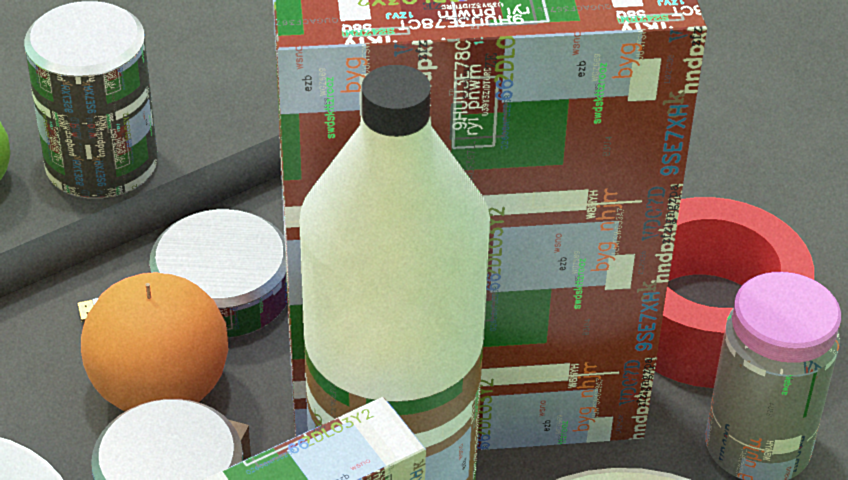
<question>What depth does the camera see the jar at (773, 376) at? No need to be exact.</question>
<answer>about 975 millimeters</answer>
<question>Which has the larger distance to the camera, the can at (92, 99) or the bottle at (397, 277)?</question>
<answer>the can</answer>
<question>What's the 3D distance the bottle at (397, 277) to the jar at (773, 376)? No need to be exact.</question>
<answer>about 255 millimeters</answer>
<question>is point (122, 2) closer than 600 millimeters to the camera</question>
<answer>no</answer>
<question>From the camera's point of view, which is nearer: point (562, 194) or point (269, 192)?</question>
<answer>point (562, 194)</answer>
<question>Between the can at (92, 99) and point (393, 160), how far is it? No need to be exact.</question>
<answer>about 388 millimeters</answer>
